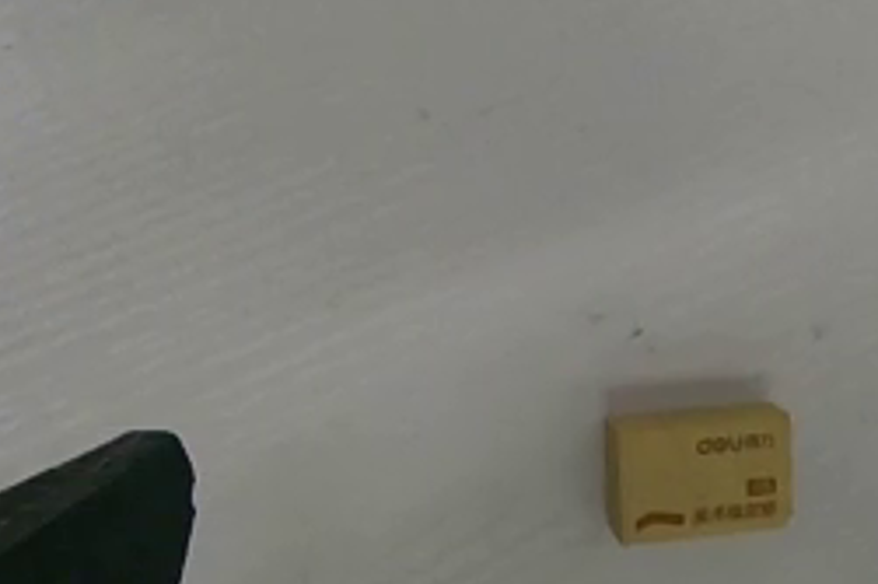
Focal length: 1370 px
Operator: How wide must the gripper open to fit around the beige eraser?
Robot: 2.3 cm
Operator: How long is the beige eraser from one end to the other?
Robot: 3.4 cm
